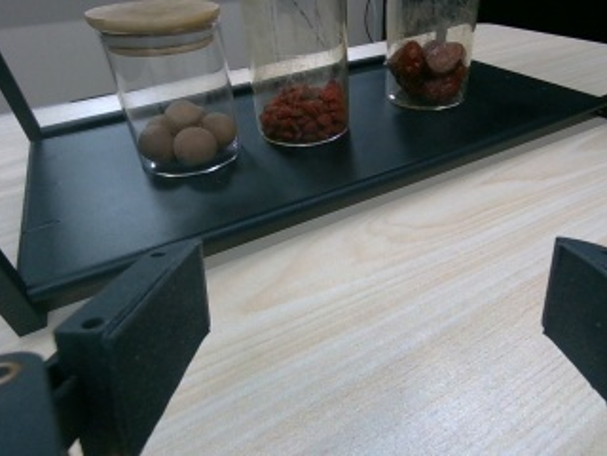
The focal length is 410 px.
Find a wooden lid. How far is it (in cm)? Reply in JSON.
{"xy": [164, 19], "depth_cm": 19.9}
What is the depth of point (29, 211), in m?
0.22
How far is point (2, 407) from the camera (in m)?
0.05
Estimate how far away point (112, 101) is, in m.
0.39
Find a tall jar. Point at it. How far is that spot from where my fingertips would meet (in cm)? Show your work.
Where the fingertips would meet: at (380, 252), depth ≈ 11.2 cm
Tall jar: at (294, 27), depth ≈ 23.3 cm
Ahead = object depth - fingertip depth = 23.3 - 11.2 = 12.1 cm
Right of the fingertips ≈ -3.7 cm
Down from the fingertips ≈ -12.0 cm
Distance = √(ahead² + right² + down²) = √(12.1² + (-3.7)² + (-12.0)²) = 17.4 cm
